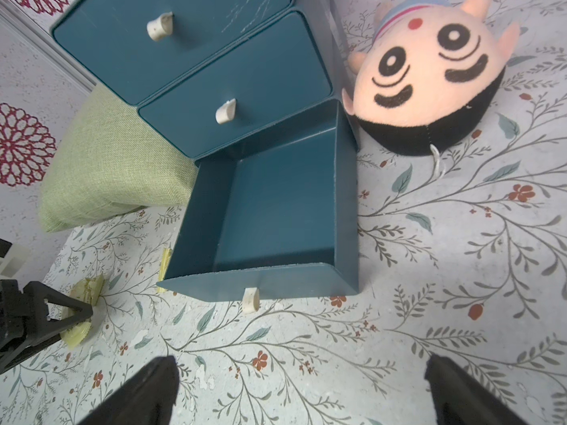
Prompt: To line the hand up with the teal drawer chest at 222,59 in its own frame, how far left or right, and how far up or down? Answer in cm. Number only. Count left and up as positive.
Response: 7, 10

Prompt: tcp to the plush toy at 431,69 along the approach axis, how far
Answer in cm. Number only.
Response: 16

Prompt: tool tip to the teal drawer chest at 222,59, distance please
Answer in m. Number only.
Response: 0.23

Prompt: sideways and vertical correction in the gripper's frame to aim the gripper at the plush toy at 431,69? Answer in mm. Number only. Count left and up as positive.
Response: -94, 93

